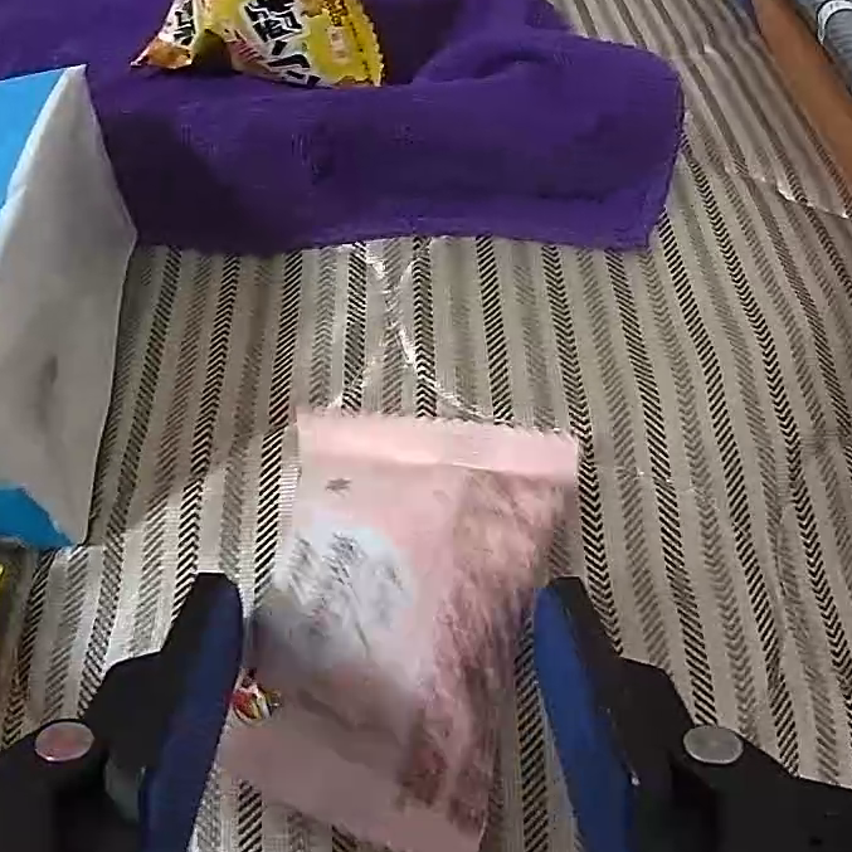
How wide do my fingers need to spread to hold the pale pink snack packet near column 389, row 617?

Close to 4.0cm.

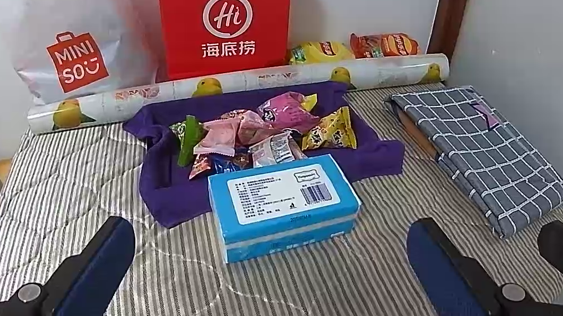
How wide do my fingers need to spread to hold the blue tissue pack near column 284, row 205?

Close to 9.8cm.

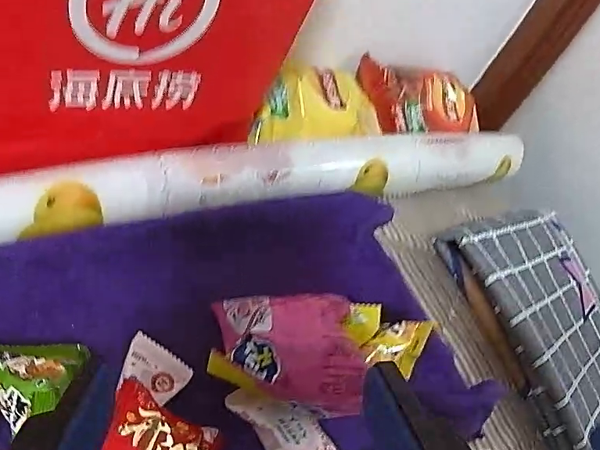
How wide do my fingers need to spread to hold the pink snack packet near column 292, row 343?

Close to 6.9cm.

